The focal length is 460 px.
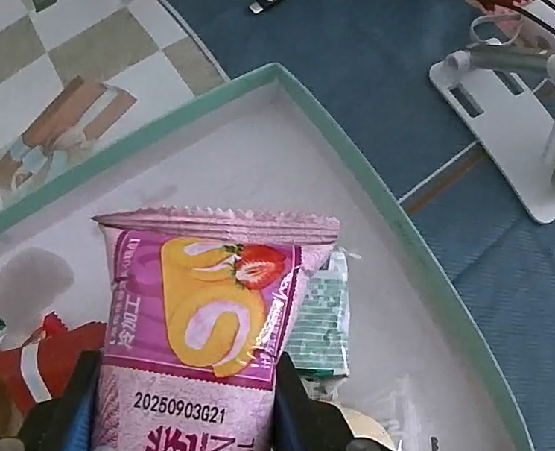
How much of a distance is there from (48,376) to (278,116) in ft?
0.576

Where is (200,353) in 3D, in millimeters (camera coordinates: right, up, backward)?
(-16, -27, -93)

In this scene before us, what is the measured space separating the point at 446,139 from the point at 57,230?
0.729ft

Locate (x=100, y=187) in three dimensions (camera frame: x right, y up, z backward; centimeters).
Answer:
(-9.3, 2.1, -23.1)

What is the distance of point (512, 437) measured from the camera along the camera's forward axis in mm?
171

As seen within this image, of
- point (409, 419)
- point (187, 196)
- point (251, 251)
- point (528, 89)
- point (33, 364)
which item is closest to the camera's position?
point (251, 251)

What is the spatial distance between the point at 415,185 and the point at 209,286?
0.543 feet

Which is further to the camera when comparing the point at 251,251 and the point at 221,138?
the point at 221,138

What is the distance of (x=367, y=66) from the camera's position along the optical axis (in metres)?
0.264

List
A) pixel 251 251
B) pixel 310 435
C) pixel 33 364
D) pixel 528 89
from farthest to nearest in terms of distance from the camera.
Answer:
pixel 528 89 > pixel 33 364 > pixel 251 251 > pixel 310 435

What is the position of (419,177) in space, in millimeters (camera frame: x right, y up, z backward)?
(77, 26, -237)

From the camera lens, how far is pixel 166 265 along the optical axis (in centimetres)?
10.2

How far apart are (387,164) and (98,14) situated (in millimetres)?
227

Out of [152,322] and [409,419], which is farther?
[409,419]

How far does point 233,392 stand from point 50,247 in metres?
0.177

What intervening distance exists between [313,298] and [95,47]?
228 mm

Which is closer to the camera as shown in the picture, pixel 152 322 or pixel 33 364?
pixel 152 322

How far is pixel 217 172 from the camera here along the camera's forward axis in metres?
0.238

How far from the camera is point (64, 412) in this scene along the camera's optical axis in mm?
80

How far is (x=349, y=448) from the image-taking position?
79 mm

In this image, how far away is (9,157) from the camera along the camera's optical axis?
249 mm

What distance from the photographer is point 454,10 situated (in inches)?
11.06

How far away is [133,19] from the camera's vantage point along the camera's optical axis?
28.6 cm
